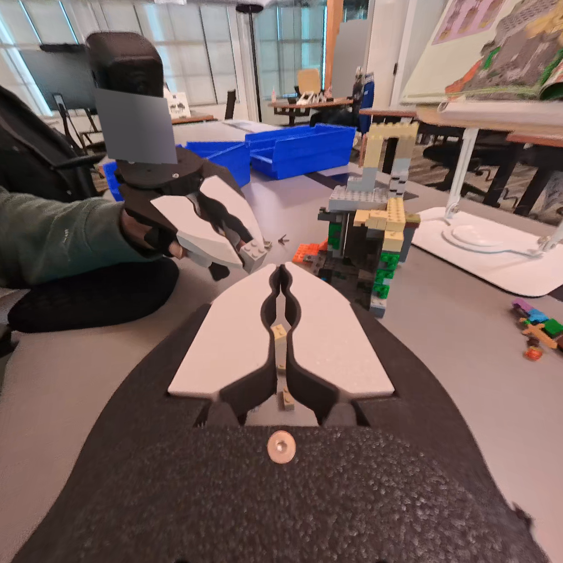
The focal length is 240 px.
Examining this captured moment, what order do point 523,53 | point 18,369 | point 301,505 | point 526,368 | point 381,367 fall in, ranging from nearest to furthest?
point 301,505 < point 381,367 < point 526,368 < point 18,369 < point 523,53

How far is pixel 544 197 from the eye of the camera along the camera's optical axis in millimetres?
1750

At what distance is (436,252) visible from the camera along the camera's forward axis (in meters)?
0.340

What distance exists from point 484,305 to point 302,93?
3688 mm

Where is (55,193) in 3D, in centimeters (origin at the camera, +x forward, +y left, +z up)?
(104.4, 100.0, 39.1)

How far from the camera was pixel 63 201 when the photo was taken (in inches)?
42.30

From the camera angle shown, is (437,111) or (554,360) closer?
(554,360)

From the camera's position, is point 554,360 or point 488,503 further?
point 554,360

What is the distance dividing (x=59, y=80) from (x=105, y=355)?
6.259m

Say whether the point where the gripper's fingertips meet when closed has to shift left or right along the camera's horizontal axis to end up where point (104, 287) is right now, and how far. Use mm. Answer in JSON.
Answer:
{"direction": "left", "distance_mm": 223}

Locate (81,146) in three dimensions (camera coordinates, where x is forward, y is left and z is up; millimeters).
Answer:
(4553, 3852, 2608)

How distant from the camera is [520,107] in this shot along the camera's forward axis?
0.249 m

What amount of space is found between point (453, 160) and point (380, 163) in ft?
6.026

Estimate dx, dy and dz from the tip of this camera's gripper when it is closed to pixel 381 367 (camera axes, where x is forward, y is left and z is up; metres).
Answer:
(-0.074, -0.030, -0.034)

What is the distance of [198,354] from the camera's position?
0.075 metres

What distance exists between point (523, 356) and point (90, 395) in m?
0.387

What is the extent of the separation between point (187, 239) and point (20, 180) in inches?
52.06

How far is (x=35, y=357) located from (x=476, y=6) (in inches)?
26.17

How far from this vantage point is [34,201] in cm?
29.3

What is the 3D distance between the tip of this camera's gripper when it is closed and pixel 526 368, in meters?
0.234

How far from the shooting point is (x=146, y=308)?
278 millimetres

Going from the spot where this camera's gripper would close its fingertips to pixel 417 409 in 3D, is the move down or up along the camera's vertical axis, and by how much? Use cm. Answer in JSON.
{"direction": "down", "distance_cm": 4.1}

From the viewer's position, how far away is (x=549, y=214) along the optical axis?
6.227 ft

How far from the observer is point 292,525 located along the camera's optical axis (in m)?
0.040

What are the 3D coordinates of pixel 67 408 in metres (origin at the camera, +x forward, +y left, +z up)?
(0.200, 0.181, -0.108)

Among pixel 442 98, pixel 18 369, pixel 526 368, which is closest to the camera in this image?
pixel 526 368

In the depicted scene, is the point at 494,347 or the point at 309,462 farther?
the point at 494,347
